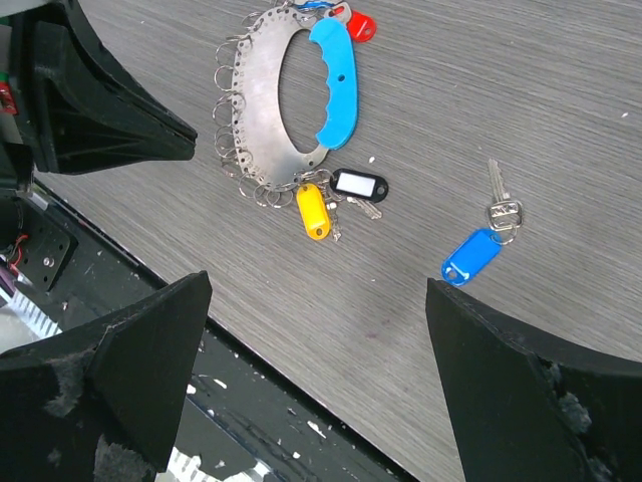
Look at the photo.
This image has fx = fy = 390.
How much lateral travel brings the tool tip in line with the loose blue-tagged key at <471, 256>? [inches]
Right: 4.3 inches.
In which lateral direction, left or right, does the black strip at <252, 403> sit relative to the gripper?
Left.
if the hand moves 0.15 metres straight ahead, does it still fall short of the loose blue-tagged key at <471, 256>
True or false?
False.
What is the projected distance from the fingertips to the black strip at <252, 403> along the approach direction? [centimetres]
Approximately 2.5 centimetres.
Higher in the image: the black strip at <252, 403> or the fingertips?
The fingertips.
